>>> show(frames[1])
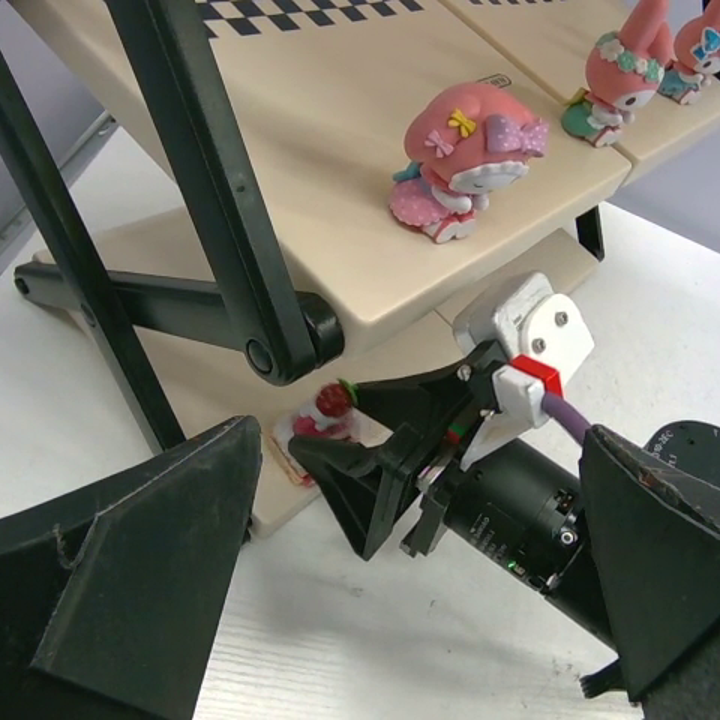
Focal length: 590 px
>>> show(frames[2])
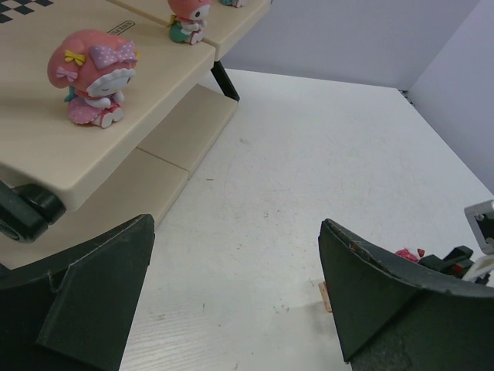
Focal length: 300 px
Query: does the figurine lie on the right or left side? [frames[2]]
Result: Left.
